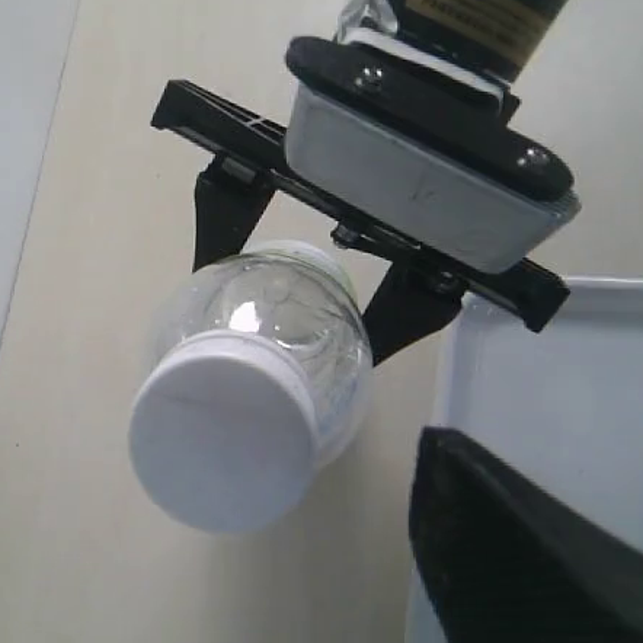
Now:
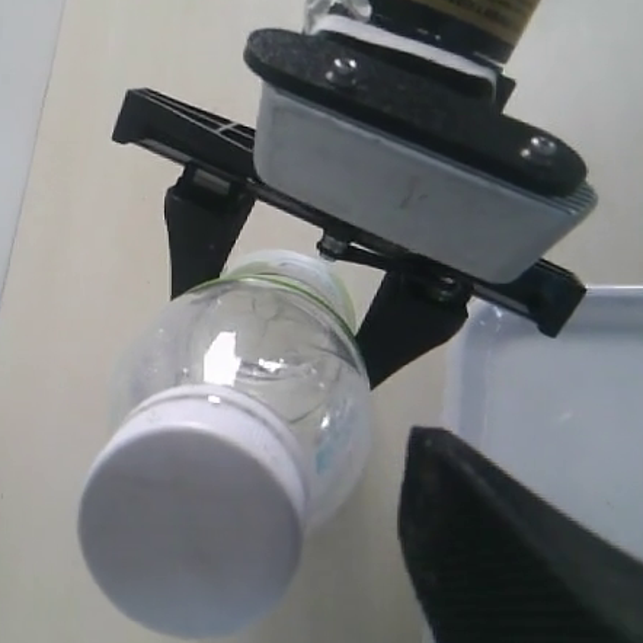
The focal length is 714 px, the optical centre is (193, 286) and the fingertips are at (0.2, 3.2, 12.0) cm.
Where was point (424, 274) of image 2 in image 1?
[425, 267]
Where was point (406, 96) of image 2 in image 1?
[423, 105]
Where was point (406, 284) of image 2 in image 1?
[408, 275]
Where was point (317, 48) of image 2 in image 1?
[349, 57]
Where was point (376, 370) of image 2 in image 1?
[378, 350]
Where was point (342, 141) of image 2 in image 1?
[365, 140]
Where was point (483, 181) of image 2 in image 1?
[484, 183]
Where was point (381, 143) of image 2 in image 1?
[399, 143]
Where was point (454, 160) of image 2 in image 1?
[460, 163]
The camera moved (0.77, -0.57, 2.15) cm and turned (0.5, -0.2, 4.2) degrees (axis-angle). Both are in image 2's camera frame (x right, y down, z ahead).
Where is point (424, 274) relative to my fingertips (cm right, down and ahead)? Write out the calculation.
Same point in image 1: (425, 267)
Lens distortion: small, but the parallax is too slight for a reliable depth
Estimated depth ≈ 18.8 cm
Right of the camera = (x − centre x) × depth / focal length = (424 − 193) × 18.8 / 714 = 6.1 cm
Down from the camera = (y − centre y) × depth / focal length = (274 − 286) × 18.8 / 714 = -0.3 cm
Offset = (right, down, depth) − fingertips = (6.1, -0.3, 18.8) − (0.2, 3.2, 12.0) = (5.9, -3.5, 6.8) cm
If I closed now, would that point be between the fingertips? no
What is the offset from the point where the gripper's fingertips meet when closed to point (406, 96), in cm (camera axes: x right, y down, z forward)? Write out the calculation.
Same point in image 1: (423, 105)
Lens distortion: small
Corrected for the turn = (423, 105) rotated by (-0.5, 0.2, -4.2) degrees = (412, 95)
Shift in x = 412 − 406 = 6 px, too small to triangulate
Estimated depth ≈ 13.1 cm
Right of the camera = (x − centre x) × depth / focal length = (406 − 193) × 13.1 / 714 = 3.9 cm
Down from the camera = (y − centre y) × depth / focal length = (96 − 286) × 13.1 / 714 = -3.5 cm
Offset = (right, down, depth) − fingertips = (3.9, -3.5, 13.1) − (0.2, 3.2, 12.0) = (3.7, -6.7, 1.1) cm
If I closed now, would that point be between the fingertips? no
